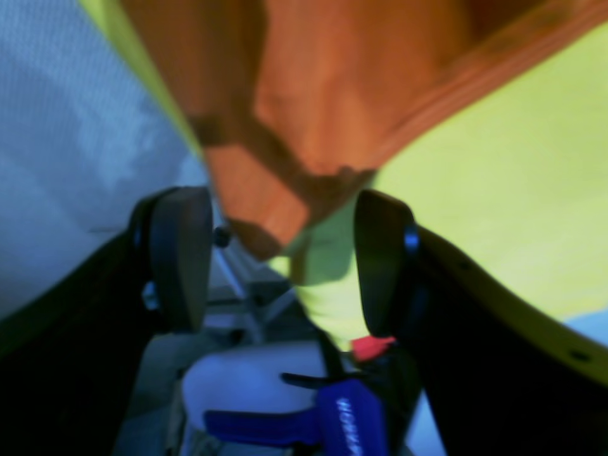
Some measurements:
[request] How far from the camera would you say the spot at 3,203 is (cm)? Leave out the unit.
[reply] 88.8
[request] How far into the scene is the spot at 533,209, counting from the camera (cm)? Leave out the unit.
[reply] 19.4
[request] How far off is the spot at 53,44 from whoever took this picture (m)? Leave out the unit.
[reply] 0.660
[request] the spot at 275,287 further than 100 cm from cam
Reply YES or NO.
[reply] YES.
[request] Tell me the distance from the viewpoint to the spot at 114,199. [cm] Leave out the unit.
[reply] 95.8
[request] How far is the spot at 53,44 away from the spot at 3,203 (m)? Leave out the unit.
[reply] 0.495
